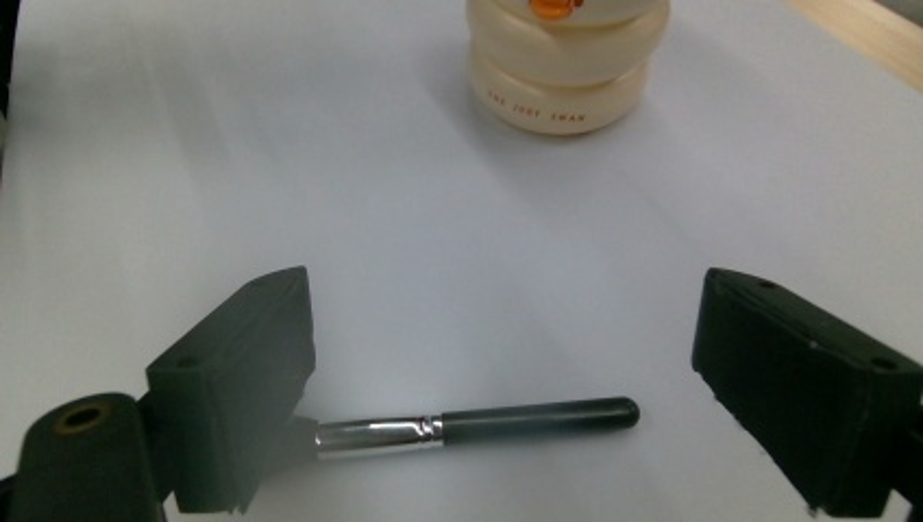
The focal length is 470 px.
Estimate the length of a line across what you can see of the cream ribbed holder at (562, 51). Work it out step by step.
Real span ≈ 9.3 cm
Edge pixels: (469, 67), (647, 67)
Apparent span = 647 - 469 = 178 px
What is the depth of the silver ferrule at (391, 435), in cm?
17.5
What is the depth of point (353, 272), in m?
0.220
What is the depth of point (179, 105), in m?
0.288
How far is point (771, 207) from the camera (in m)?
0.233
